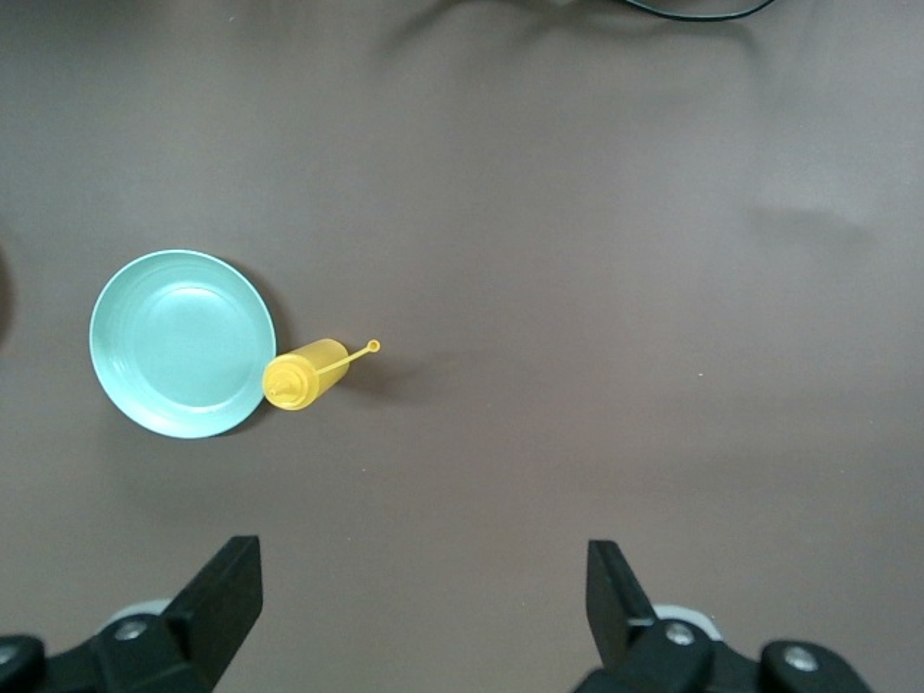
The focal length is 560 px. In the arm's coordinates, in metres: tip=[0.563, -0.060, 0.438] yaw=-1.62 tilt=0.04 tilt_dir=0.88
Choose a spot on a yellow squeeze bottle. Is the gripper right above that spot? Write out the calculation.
Yellow squeeze bottle: pixel (303, 374)
Spot straight below the gripper: (465, 367)
Gap right in the image: about -0.128 m
Gap up in the image: about 0.014 m
Image right, in the arm's axes = (cos(yaw), sin(yaw)) = (cos(-1.62), sin(-1.62)) = (-0.049, -0.999)
Image up, in the arm's axes = (-sin(yaw), cos(yaw)) = (0.999, -0.049)
Move = gap right * image right + gap up * image up = -0.128 * (-0.049, -0.999) + 0.014 * (0.999, -0.049) = (0.020, 0.127) m
New position = tip + move = (0.563, -0.060) + (0.020, 0.127) = (0.583, 0.067) m
Distance to move = sqrt(0.020^2 + 0.127^2) = 0.129 m
Lined up (within 0.02 m)? 0.129 >= 0.02, so no
